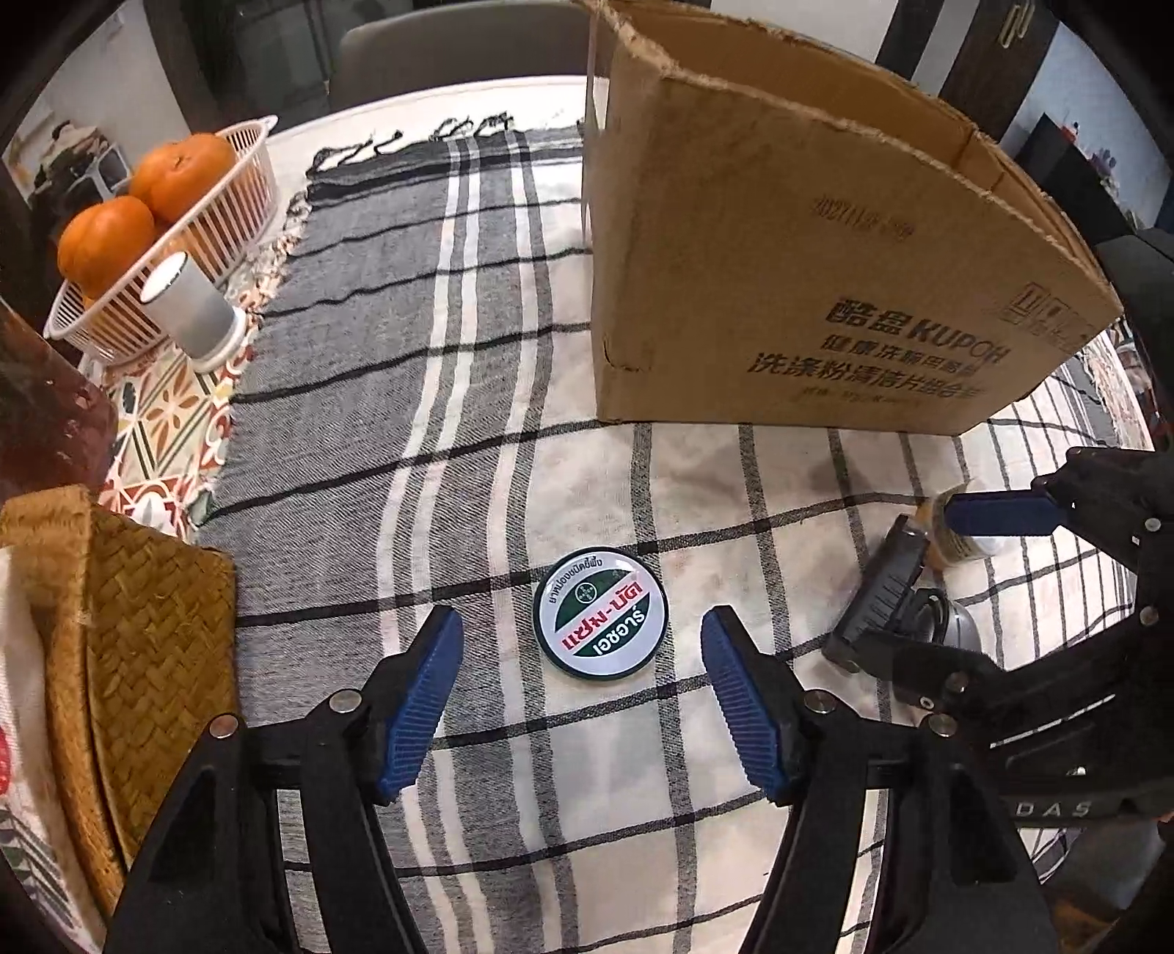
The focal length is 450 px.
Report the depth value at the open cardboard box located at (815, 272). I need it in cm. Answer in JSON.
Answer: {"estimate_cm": 10.1}
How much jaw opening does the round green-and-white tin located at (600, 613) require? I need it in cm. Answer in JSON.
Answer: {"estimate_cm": 4.7}
